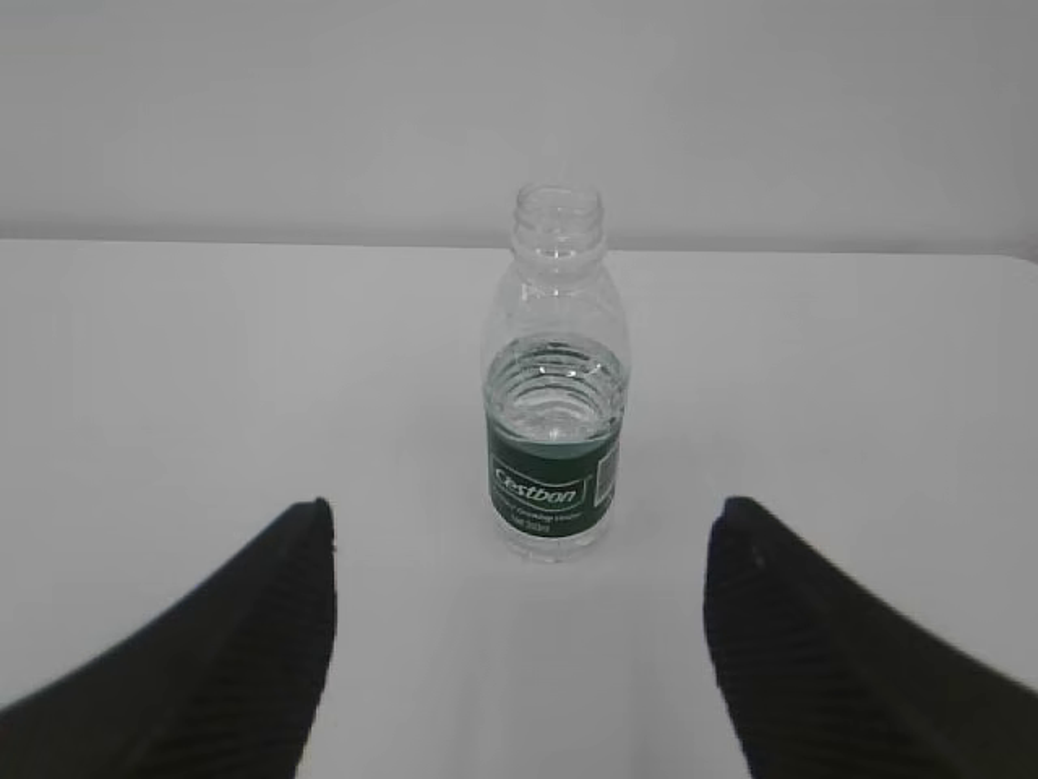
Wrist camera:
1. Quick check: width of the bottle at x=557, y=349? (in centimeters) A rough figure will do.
6
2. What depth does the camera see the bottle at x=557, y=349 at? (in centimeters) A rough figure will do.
30
